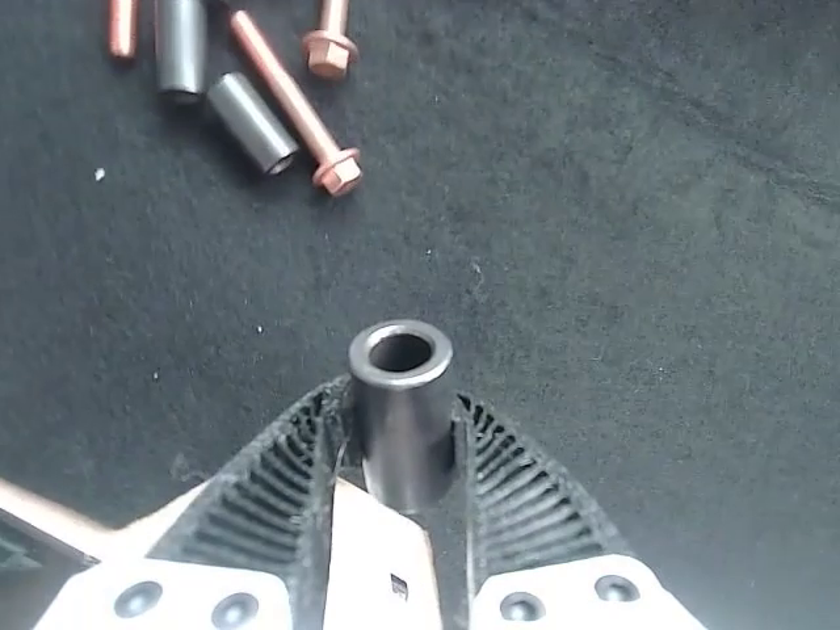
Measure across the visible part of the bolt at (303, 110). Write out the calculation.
True span: about 7.2 cm
Endpoints: (258, 26), (348, 191)
Span in pixels = sqrt((348 - 258)^2 + (191 - 26)^2) = 188 px
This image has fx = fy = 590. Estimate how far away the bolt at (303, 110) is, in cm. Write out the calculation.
Distance = focal length * true span / span in pixels = 590 * 7.2 / 188 = 22.6 cm
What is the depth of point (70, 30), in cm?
22.1
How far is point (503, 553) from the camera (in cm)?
8.6
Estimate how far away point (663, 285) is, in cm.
25.6
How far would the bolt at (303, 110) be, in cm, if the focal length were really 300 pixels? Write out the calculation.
Distance = focal length * true span / span in pixels = 300 * 7.2 / 188 = 11.5 cm
